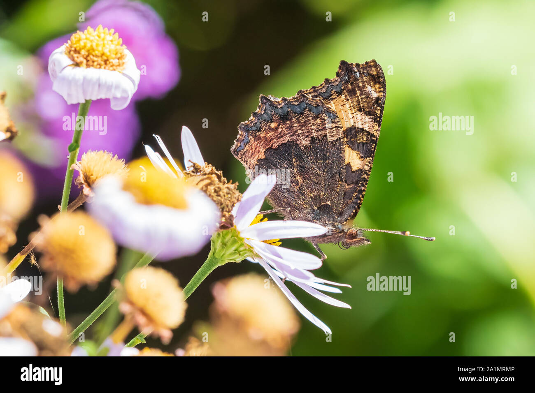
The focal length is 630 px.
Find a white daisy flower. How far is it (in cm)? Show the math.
Position in the image: (280, 254)
Edge pixels: (245, 190), (330, 332)
Size in pixels = sqrt((330 - 245)^2 + (332 - 190)^2) = 165 px
Physical size: about 2.2 cm
Distance = focal length * physical size / size in pixels = 630 * 2.2 / 165 = 8.4 cm
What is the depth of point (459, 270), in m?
0.149
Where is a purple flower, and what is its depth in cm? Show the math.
Position in the image: (62, 131)
Edge pixels: (29, 163), (135, 108)
Size in pixels = sqrt((135 - 29)^2 + (163 - 108)^2) = 119 px
Physical size: about 2.1 cm
Distance = focal length * physical size / size in pixels = 630 * 2.1 / 119 = 11.1 cm
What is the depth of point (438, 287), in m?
0.148
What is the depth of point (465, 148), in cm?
15.7
